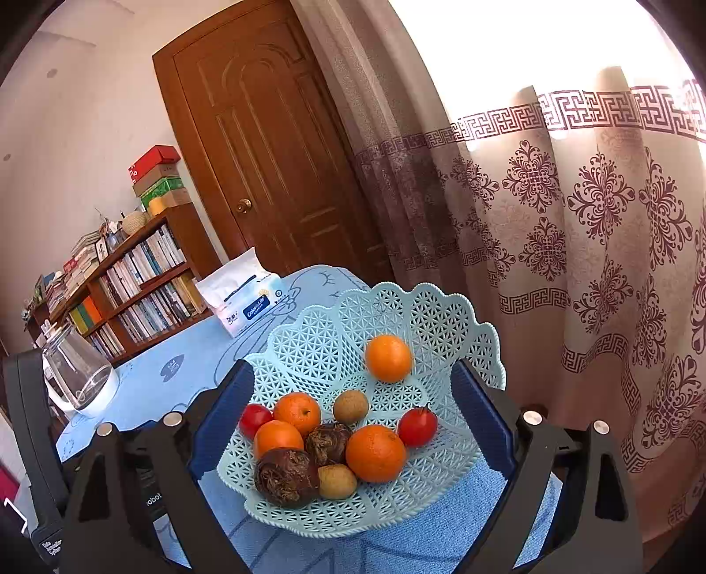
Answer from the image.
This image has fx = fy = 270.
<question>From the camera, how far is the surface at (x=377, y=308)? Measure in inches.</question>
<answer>Somewhere near 10.4 inches.</answer>
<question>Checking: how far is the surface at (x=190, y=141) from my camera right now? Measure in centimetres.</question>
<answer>The camera is 105.9 centimetres from the surface at (x=190, y=141).</answer>
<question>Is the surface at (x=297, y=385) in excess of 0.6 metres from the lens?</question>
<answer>no</answer>
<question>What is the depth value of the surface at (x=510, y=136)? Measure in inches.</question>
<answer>15.3 inches from the camera.</answer>
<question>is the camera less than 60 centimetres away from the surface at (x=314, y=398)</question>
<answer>yes</answer>
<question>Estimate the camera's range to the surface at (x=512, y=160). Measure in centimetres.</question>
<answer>I'd estimate 41.1 centimetres.</answer>
